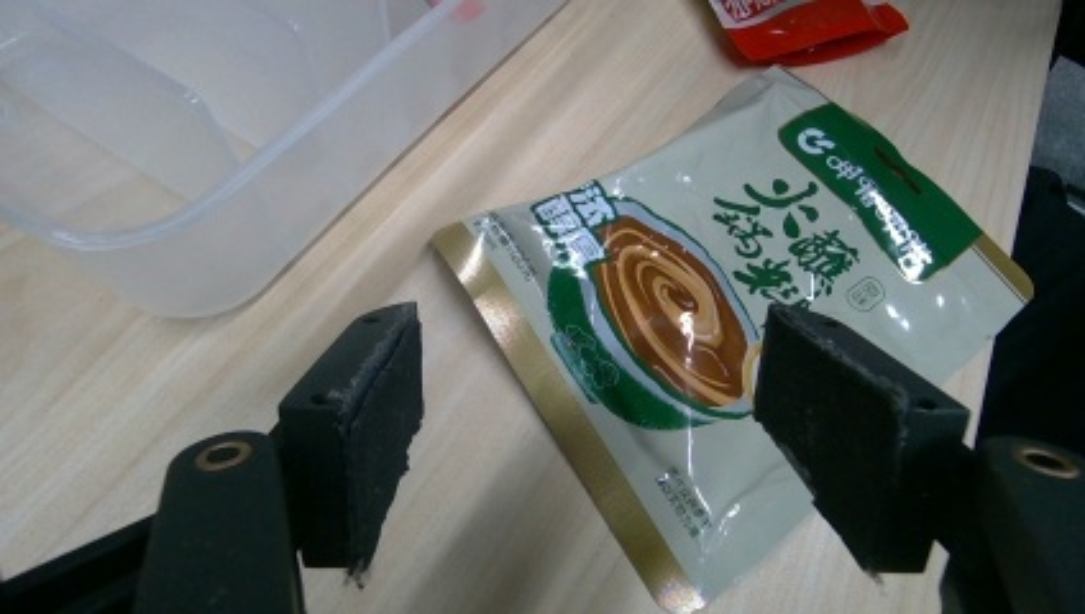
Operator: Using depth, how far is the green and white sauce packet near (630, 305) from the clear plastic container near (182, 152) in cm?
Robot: Somewhere around 12.0 cm.
